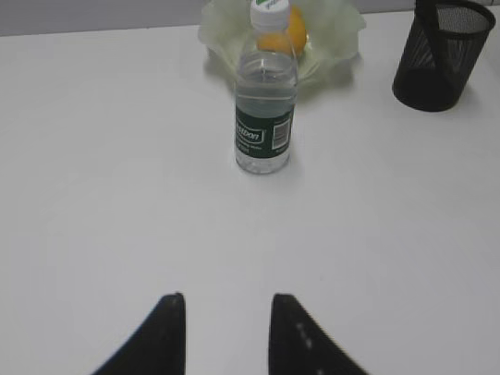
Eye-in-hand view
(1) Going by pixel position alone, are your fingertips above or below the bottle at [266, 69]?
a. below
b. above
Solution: a
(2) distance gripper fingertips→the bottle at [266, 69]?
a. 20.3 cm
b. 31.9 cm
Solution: b
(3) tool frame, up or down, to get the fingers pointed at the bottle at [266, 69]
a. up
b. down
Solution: a
